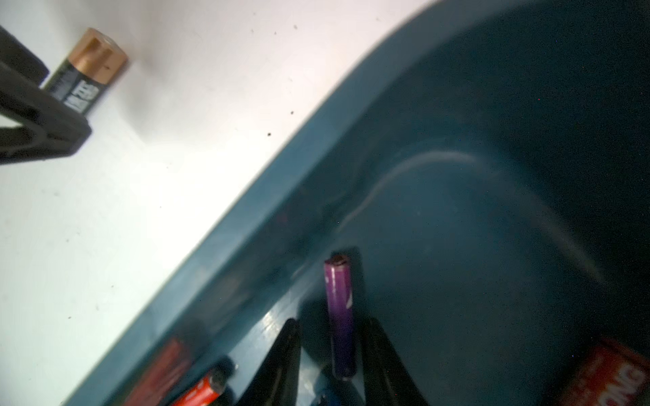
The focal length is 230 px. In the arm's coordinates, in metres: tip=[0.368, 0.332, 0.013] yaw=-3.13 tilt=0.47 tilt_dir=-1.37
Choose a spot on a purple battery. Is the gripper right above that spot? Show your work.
Purple battery: at (339, 308)
Where the gripper would land: (327, 332)
Error right in the picture ≈ 0.005 m
Error up in the picture ≈ 0.012 m
Picture right, in the arm's axes = (cos(yaw), sin(yaw)) = (cos(-3.13), sin(-3.13)) = (-1.000, -0.012)
Picture up, in the arm's axes = (-sin(yaw), cos(yaw)) = (0.012, -1.000)
Move = error right × picture right + error up × picture up = 0.005 × (-1.000, -0.012) + 0.012 × (0.012, -1.000) = (-0.005, -0.012) m
New position = tip + move = (0.368, 0.332) + (-0.005, -0.012) = (0.363, 0.320) m
Distance to move = √((-0.005)² + (-0.012)²) = 0.013 m
Lined up (within 0.02 m)? 0.013 < 0.02, so yes
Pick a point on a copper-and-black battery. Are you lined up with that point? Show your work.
Copper-and-black battery: at (88, 74)
Where the gripper would land: (327, 332)
Error right in the picture ≈ -0.098 m
Error up in the picture ≈ 0.098 m
Picture right, in the arm's axes = (cos(yaw), sin(yaw)) = (cos(-3.13), sin(-3.13)) = (-1.000, -0.012)
Picture up, in the arm's axes = (-sin(yaw), cos(yaw)) = (0.012, -1.000)
Move = error right × picture right + error up × picture up = -0.098 × (-1.000, -0.012) + 0.098 × (0.012, -1.000) = (0.099, -0.097) m
New position = tip + move = (0.368, 0.332) + (0.099, -0.097) = (0.467, 0.235) m
Distance to move = √(0.099² + (-0.097)²) = 0.139 m
Lined up (within 0.02 m)? 0.139 ≥ 0.02, so no
